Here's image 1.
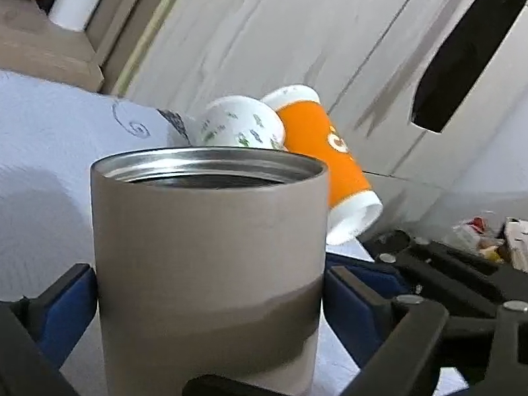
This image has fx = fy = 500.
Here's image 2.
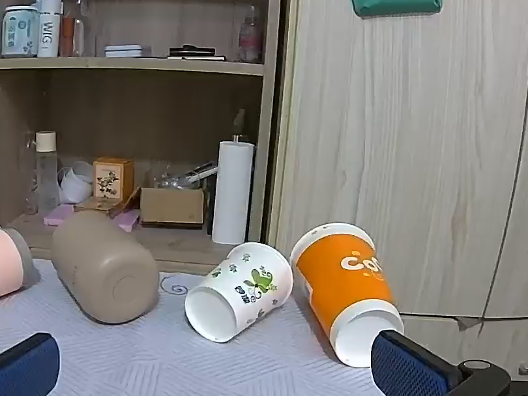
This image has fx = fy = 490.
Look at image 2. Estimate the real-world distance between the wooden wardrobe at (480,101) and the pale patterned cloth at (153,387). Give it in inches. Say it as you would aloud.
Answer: Twenty-four inches
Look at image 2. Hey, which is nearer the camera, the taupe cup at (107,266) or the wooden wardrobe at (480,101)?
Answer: The taupe cup
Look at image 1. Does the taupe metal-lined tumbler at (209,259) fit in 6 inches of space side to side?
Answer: Yes
